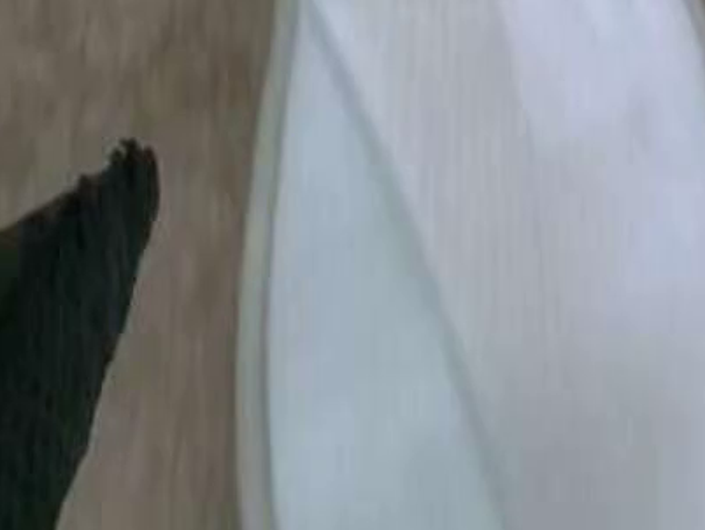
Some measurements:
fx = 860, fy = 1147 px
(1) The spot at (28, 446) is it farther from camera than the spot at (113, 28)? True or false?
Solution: false
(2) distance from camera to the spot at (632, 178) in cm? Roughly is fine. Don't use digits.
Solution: seventeen centimetres
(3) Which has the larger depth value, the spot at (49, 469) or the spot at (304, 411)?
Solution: the spot at (304, 411)
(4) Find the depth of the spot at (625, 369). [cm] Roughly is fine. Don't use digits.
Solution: sixteen centimetres
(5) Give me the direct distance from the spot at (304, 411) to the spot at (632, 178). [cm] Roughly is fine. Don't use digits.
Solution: seven centimetres
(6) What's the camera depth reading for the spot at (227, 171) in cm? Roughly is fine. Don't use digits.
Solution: nineteen centimetres
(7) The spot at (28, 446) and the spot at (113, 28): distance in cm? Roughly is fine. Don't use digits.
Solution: thirteen centimetres
